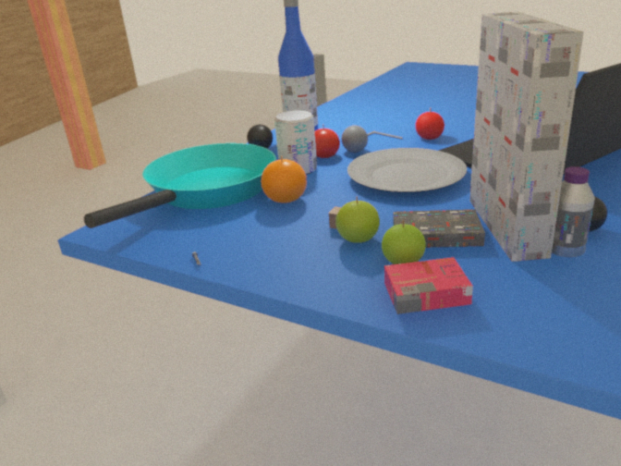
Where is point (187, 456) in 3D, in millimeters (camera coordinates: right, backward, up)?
(-362, -1671, -657)

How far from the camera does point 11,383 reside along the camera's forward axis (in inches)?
79.94

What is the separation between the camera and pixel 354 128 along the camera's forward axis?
3.747ft

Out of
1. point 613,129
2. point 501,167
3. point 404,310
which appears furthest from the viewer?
point 613,129

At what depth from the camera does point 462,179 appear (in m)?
1.007

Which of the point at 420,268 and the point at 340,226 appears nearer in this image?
the point at 420,268

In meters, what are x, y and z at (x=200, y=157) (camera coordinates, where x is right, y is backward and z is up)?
(-0.220, -1.134, 0.151)

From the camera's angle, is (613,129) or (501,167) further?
(613,129)

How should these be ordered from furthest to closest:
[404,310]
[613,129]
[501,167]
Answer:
[613,129]
[501,167]
[404,310]

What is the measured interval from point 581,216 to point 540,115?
0.524 ft

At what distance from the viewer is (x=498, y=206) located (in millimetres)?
780

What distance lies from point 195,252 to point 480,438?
1197 mm

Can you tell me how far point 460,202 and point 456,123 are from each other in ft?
1.469

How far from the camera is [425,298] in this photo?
2.149ft

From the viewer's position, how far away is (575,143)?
0.937 m

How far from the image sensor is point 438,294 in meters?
0.655

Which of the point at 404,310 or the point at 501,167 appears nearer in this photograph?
the point at 404,310

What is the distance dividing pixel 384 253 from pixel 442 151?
1.467 ft

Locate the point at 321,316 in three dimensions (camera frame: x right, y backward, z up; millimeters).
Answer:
(13, -680, -102)

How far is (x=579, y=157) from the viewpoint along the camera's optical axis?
99.1cm

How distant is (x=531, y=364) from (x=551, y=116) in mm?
296

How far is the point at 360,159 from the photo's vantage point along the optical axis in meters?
1.087

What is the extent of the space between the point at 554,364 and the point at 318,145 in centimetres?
68.3
